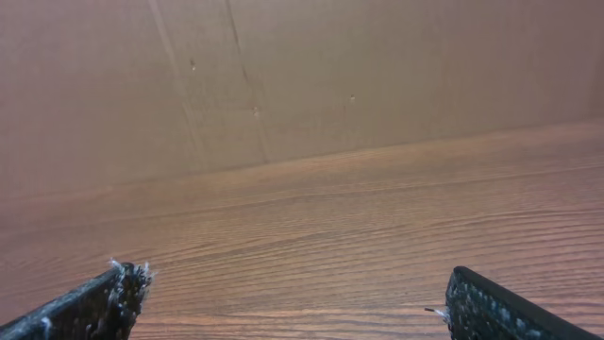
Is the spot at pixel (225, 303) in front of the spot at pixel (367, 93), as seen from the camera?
Yes
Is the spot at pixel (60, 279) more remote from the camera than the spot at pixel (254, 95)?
No
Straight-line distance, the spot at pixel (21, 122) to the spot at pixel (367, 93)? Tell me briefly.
Approximately 76.1 centimetres.
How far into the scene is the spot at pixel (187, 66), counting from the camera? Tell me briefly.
Approximately 59.2 centimetres.
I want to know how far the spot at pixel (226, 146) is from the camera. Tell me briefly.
The camera is 65.7 centimetres from the spot at pixel (226, 146).
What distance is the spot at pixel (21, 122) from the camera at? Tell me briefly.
Depth: 68.0 centimetres.
